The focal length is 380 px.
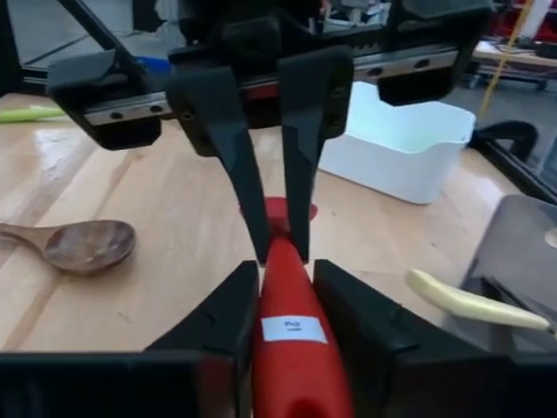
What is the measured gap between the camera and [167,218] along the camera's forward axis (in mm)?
343

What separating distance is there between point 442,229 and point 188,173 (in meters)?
0.279

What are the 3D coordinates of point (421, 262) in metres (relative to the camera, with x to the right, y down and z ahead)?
(0.129, 0.049, 0.351)

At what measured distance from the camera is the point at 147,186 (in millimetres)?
382

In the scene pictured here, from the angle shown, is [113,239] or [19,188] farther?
[19,188]

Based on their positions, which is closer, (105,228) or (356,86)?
(105,228)

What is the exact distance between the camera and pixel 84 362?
0.108 ft

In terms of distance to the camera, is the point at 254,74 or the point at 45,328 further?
the point at 45,328

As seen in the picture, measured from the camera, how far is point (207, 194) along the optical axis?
0.387 meters

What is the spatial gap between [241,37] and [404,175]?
312 mm

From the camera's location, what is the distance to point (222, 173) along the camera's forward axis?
428mm

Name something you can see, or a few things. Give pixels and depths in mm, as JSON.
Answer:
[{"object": "pale knife", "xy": [483, 307], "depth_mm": 218}, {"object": "wooden spoon", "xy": [49, 237], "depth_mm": 280}]

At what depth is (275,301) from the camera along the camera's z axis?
0.084 meters

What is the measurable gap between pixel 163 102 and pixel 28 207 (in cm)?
23.7

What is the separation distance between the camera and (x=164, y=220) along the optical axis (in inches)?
13.43

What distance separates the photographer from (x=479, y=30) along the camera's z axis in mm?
153

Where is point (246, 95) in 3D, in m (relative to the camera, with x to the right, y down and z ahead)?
(-0.015, -0.052, 0.170)

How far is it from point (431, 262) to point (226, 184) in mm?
218
